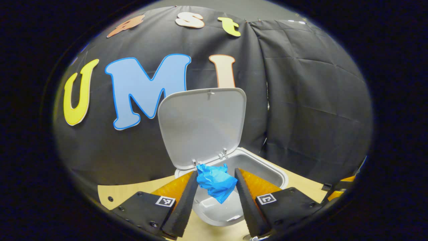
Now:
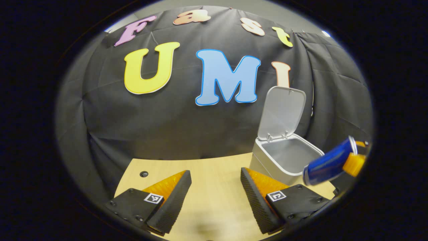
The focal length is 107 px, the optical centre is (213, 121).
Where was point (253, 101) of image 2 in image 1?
hidden
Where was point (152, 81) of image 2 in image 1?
[78, 109]
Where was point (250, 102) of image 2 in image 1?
hidden
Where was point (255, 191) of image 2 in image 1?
on the gripper
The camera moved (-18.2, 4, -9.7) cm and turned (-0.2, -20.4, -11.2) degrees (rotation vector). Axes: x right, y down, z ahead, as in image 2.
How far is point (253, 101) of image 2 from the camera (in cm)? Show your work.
Same point in image 1: hidden, so can't triangulate
Depth ~ 56.9 cm
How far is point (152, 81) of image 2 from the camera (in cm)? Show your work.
Same point in image 1: (78, 109)
Lens distortion: too large to triangulate
Depth ~ 42.9 cm
